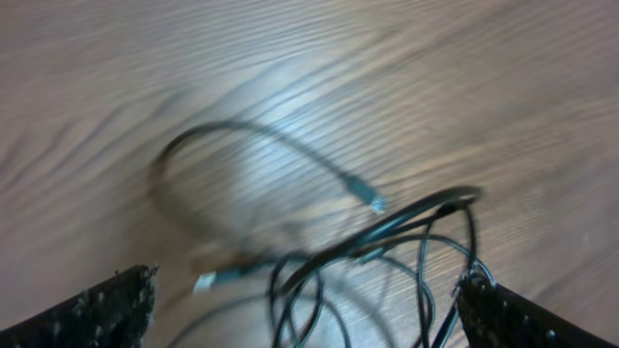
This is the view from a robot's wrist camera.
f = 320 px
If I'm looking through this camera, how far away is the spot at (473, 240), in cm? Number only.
30.1
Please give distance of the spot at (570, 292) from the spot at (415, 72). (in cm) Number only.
28.8
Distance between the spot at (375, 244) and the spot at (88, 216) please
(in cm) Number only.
22.9
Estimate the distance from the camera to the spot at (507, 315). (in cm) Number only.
7.3
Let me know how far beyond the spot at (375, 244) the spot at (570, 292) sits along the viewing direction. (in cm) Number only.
5.2
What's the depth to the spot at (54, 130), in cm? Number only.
22.2
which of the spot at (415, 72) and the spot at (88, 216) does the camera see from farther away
spot at (415, 72)
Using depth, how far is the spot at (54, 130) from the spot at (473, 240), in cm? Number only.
36.2
